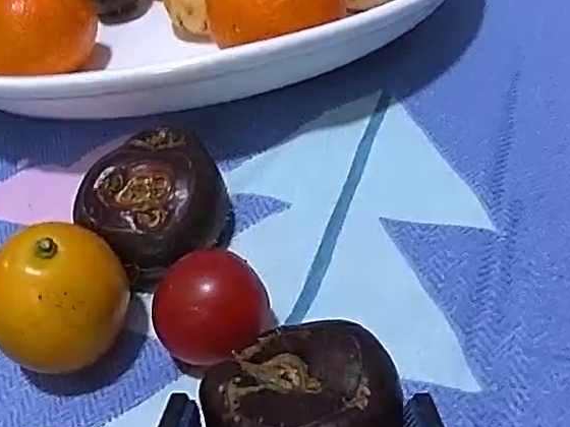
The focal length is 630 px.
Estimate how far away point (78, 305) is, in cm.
13.2
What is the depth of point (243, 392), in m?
0.120
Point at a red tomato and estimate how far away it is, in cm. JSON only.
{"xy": [209, 310], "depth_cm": 13.4}
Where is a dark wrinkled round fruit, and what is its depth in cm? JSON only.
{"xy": [305, 411], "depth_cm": 11.5}
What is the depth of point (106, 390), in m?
0.147
